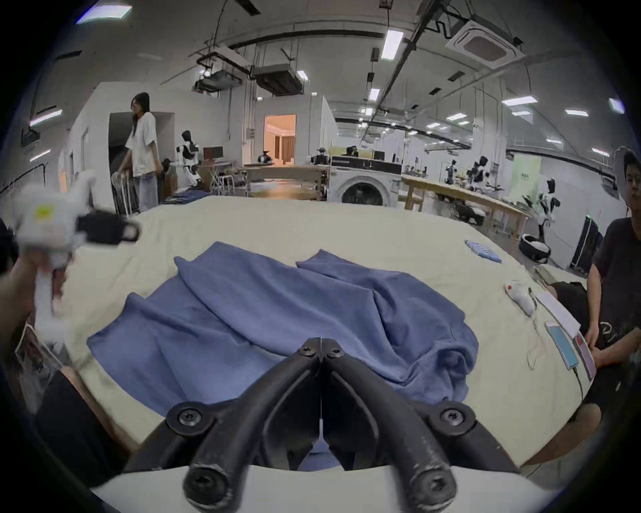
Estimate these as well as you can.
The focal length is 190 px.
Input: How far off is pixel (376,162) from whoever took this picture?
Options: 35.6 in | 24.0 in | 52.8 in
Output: 52.8 in
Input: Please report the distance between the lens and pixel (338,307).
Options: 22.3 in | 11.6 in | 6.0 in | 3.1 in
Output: 11.6 in
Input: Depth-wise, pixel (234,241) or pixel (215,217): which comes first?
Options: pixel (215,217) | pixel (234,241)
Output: pixel (234,241)
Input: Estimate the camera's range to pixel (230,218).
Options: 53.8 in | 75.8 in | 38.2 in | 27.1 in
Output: 27.1 in
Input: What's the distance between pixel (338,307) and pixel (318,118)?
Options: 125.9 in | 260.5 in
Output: 260.5 in
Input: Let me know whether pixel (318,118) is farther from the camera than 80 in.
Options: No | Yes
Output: Yes
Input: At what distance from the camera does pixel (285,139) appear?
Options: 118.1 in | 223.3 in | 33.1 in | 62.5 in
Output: 223.3 in
